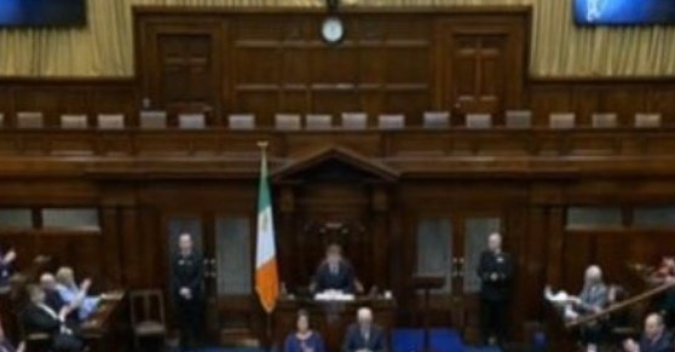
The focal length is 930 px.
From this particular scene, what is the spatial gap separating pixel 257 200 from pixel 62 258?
2806 mm

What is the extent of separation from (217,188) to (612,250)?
17.8ft

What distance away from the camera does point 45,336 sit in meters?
10.5

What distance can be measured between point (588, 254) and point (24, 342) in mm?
7288

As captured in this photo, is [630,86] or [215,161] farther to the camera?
[630,86]

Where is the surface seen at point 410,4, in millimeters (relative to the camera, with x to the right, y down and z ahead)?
(1142, -2668, 14576)

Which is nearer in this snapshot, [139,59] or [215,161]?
[215,161]

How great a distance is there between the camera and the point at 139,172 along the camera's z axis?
12.2m

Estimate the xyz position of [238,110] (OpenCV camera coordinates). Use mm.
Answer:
(-1539, -1016, 14614)

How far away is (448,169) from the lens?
1220 cm

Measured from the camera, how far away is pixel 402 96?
14593 mm

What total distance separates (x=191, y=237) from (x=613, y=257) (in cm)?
575

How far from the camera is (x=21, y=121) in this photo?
13.7 meters

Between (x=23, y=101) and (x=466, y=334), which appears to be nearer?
(x=466, y=334)

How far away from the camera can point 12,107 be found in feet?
48.9

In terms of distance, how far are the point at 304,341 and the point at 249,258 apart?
10.1 feet

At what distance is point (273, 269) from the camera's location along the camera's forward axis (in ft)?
36.2

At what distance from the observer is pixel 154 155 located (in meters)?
12.4

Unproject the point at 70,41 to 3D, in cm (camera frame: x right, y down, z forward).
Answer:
(-418, -210, 1477)

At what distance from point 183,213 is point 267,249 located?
79.4 inches

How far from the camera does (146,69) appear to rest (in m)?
14.6
